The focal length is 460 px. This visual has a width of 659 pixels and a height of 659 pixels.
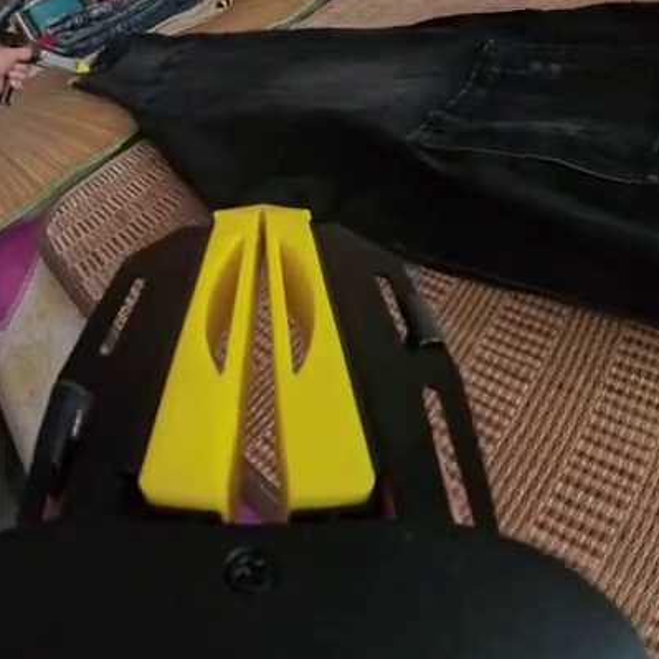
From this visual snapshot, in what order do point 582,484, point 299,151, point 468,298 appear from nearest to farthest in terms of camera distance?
point 582,484 < point 468,298 < point 299,151

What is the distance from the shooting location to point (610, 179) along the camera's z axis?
0.258m

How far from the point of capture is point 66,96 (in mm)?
845

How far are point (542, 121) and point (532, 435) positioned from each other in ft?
0.764

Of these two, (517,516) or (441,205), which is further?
(441,205)

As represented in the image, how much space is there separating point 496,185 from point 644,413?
162 millimetres

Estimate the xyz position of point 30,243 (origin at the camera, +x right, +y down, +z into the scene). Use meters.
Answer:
(-0.367, -0.090, 0.495)

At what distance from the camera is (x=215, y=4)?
87.3cm

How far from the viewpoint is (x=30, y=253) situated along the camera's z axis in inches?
18.88

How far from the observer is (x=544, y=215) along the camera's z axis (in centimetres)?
26.7

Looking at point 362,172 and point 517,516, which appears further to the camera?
point 362,172

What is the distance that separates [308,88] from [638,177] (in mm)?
371

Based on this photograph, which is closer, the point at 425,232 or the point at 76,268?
the point at 425,232

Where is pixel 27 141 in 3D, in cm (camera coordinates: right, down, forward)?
(-58.7, -34.1, 73.1)

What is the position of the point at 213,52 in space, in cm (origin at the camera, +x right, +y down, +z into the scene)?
(-18.5, -44.8, 65.5)

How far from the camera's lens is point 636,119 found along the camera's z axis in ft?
0.950

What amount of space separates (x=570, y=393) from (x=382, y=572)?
0.228 m

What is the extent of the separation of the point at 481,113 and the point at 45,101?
3.406ft

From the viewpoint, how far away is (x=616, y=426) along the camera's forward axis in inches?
8.90

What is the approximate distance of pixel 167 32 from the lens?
86.6cm

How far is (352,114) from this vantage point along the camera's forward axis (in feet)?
1.260

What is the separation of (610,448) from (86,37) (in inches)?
47.57

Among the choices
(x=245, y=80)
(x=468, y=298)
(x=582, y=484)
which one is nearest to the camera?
(x=582, y=484)
